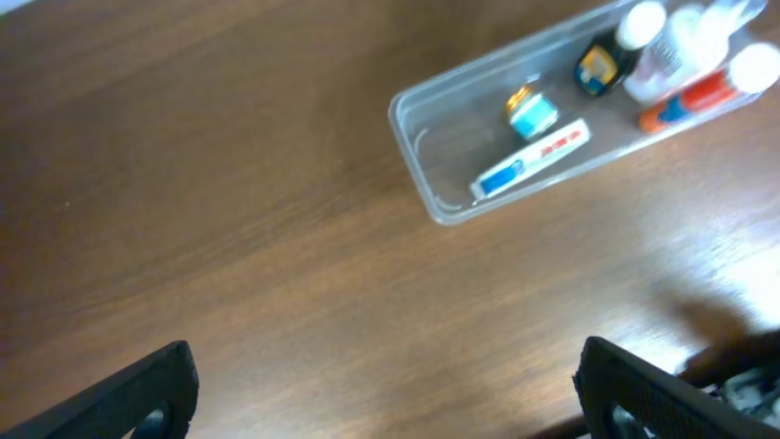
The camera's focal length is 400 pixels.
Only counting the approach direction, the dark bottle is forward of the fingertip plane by 34.5 cm.
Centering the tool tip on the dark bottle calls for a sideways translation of 21.2 cm right.
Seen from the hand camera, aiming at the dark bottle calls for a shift up.
